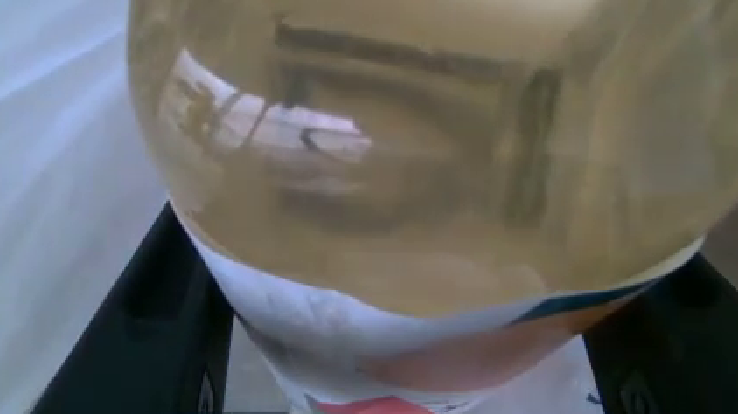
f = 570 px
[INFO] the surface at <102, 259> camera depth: 20cm
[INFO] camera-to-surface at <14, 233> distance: 19cm
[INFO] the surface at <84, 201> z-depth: 20cm
